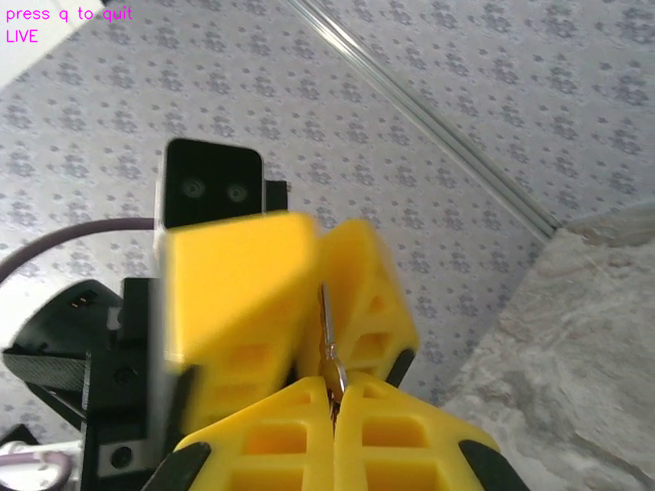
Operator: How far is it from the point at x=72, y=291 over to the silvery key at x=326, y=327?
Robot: 17.2 cm
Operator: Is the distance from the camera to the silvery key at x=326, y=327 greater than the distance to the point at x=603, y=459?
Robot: Nope
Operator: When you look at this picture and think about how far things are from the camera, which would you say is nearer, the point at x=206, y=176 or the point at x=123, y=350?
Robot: The point at x=123, y=350
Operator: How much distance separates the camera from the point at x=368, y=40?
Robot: 78.2 cm
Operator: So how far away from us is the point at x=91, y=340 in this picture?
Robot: 19.3 cm
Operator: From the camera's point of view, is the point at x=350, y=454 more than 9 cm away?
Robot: Nope
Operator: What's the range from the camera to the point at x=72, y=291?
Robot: 20.6 cm
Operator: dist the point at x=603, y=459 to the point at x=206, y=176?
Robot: 44.4 cm
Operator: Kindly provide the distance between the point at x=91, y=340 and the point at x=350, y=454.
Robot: 17.9 cm
